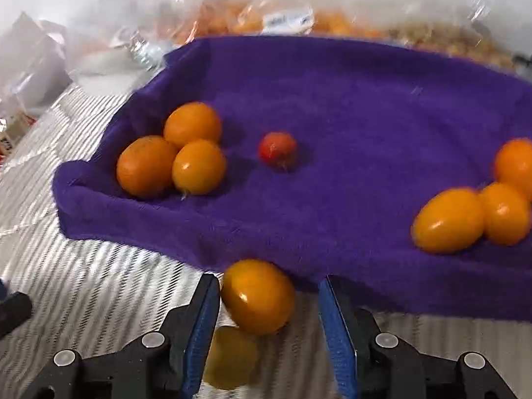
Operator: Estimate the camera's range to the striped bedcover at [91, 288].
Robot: 15.6 cm from the camera.
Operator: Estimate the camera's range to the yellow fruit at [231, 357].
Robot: 11.0 cm from the camera.
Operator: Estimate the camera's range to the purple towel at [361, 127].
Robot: 20.4 cm from the camera.
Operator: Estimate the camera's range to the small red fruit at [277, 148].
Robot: 17.5 cm from the camera.
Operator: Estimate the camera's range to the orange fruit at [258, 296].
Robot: 11.3 cm from the camera.
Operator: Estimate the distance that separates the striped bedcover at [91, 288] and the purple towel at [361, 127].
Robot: Looks like 20.9 cm.
